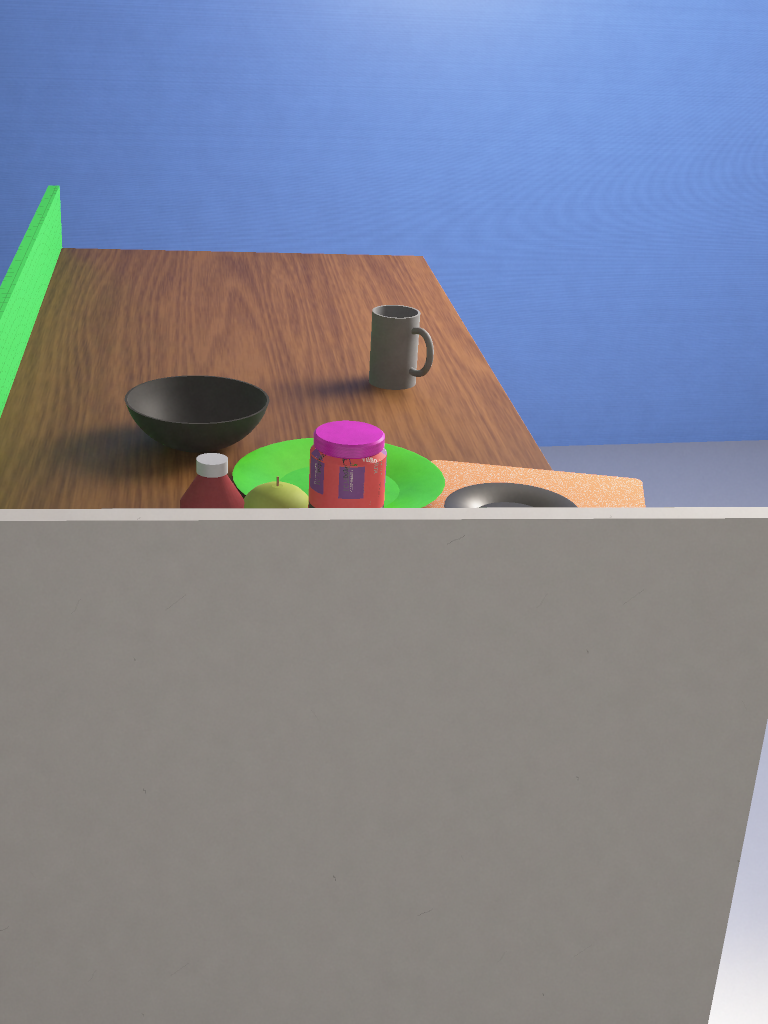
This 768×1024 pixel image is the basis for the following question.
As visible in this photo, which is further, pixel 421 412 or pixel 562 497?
pixel 421 412

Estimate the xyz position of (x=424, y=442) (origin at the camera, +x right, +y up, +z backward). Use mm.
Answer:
(52, 89, -1776)

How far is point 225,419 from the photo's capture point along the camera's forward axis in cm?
177.9

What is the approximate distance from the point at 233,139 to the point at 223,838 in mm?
2883

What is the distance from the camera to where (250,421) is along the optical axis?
65.96 inches

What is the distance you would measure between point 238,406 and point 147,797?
2.646ft

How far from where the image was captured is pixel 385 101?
370.7 cm

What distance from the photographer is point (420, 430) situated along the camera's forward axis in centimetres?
181.5

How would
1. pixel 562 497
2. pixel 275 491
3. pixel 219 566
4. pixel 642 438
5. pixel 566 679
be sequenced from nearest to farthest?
pixel 219 566
pixel 566 679
pixel 275 491
pixel 562 497
pixel 642 438

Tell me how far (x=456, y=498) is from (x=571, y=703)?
540 millimetres

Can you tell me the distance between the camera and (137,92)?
11.704 feet

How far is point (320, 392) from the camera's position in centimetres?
193.0

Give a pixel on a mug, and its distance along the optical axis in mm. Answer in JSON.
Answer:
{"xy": [397, 347], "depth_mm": 1931}

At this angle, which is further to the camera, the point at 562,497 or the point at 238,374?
the point at 238,374

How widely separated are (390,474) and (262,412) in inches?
7.07

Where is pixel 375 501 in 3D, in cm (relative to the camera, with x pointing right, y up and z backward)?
(-0.8, 1.0, -137.9)

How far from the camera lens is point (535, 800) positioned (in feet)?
3.615

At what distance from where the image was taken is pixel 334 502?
1.367m
